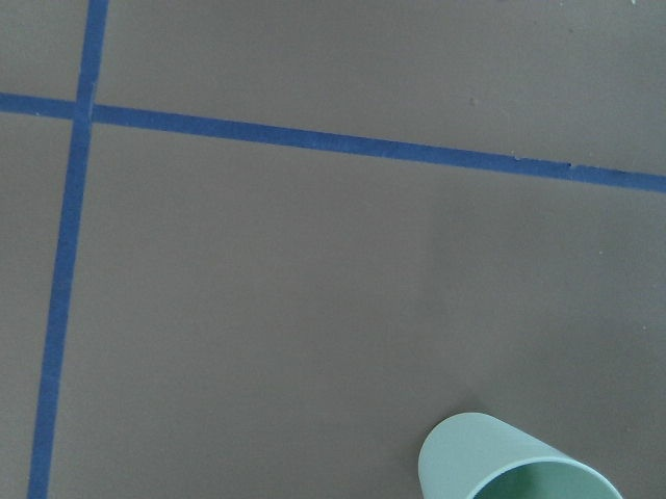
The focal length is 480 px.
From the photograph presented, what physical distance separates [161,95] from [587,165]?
9.30 inches

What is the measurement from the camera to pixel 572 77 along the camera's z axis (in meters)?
0.270

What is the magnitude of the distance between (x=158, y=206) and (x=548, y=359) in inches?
9.03

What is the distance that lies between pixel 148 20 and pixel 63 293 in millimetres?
150

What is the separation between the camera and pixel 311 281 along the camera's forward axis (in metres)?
0.261

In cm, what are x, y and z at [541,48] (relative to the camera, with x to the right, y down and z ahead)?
(11.6, -11.4, 26.9)

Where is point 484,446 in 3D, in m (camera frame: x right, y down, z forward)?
(0.068, 0.088, 0.218)

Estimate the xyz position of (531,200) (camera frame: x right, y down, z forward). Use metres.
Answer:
(0.110, -0.029, 0.269)

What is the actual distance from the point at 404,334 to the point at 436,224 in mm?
63

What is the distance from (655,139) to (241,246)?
0.789ft

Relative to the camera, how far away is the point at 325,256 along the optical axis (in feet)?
0.857

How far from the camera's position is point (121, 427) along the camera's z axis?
254mm

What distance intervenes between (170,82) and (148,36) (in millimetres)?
26

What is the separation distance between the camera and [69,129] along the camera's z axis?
0.822 feet

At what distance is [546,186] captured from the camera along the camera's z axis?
27.0 cm

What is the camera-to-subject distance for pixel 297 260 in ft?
0.854

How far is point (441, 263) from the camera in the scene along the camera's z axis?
266 millimetres

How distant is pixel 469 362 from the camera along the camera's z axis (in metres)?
0.267
